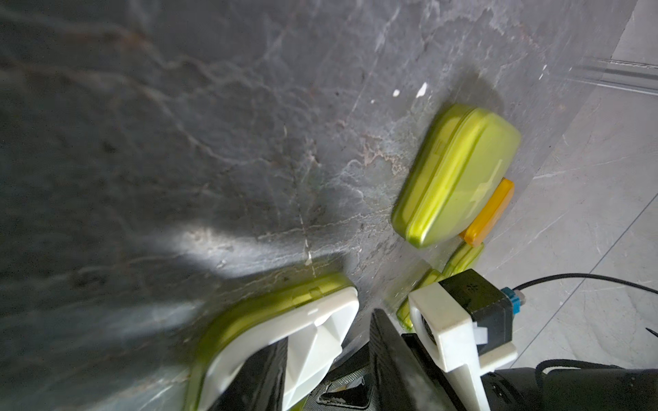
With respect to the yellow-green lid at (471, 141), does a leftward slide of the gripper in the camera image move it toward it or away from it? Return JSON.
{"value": "away from it"}

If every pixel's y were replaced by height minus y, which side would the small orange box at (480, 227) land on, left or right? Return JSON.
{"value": "right"}

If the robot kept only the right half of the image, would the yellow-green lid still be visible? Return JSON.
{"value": "yes"}

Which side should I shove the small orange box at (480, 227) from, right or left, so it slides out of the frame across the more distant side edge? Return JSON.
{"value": "right"}

